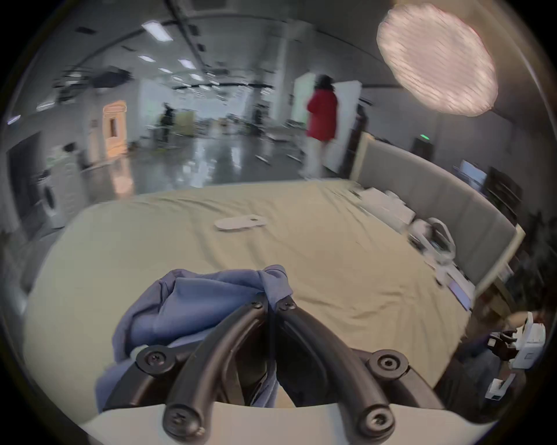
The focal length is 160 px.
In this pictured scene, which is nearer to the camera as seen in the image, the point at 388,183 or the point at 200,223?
the point at 200,223

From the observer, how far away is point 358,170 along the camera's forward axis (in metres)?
1.100

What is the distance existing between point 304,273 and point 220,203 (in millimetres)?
478

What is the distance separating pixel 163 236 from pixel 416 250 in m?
0.999

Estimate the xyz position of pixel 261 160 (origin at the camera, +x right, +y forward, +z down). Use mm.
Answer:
(-362, 3260, -1298)

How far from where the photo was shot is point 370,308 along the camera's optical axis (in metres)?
0.340

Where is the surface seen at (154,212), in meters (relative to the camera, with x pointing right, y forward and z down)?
(-0.547, 0.591, -0.046)

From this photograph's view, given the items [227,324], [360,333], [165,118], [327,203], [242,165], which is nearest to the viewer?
[227,324]

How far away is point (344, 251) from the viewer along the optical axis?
51.6 cm

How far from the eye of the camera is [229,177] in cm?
237.4

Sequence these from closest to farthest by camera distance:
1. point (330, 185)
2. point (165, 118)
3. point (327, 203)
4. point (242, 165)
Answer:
point (327, 203) → point (330, 185) → point (242, 165) → point (165, 118)

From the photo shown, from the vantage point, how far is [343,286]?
15.66 inches

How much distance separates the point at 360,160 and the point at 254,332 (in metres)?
1.270

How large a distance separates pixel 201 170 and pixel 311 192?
2438 mm

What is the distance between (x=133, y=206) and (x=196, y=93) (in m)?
6.460

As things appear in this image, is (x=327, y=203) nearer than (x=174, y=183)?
Yes

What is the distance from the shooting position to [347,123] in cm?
227.8

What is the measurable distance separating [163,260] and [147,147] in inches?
259.15

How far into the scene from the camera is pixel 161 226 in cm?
52.6

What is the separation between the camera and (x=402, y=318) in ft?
1.004

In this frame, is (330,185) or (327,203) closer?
(327,203)

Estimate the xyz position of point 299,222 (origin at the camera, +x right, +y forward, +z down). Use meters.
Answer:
(0.079, 0.633, -0.003)

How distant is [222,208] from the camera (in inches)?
26.06
